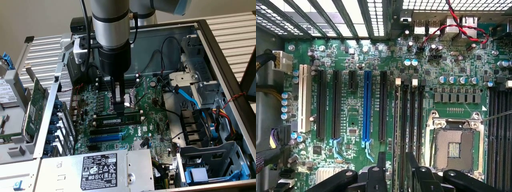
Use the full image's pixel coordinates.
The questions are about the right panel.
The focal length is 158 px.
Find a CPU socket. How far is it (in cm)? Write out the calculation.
Position in the image: (453, 149)
Opposite edges: (425, 144), (483, 145)
Size in the image = sqrt((483 - 425)^2 + (145 - 144)^2) = 58 px
Real size: about 7.7 cm
Depth = focal length * real size / size in the image = 158 * 7.7 / 58 = 21.0 cm
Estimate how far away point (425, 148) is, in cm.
20.8
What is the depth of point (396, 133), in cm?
20.8
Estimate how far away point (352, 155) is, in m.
0.212
